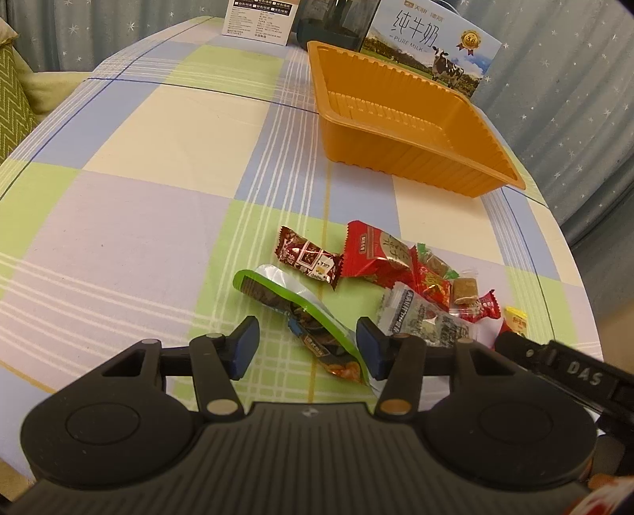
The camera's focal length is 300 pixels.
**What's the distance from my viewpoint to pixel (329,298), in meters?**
I'd say 0.200 meters.

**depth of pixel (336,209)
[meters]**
Around 0.251 meters.

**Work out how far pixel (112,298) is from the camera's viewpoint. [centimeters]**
Somewhere near 15.4 centimeters.

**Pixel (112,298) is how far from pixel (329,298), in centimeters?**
They're about 14.4 centimeters apart.

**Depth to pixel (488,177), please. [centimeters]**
Its depth is about 28.3 centimeters.

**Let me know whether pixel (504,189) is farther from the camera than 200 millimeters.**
Yep

